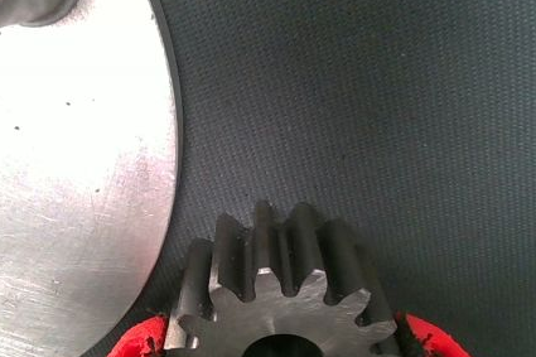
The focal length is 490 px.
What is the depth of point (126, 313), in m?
0.11
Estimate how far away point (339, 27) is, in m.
0.08
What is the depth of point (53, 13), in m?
0.07
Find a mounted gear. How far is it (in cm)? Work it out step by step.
Pixel: (281, 326)
Opposite edges: (181, 293), (397, 354)
Span in the image = √((397 - 181)² + (354 - 293)²) = 224 px
Physical span ≈ 3.9 cm
Depth = focal length × physical span / span in the image = 490 × 3.9 / 224 = 8.5 cm
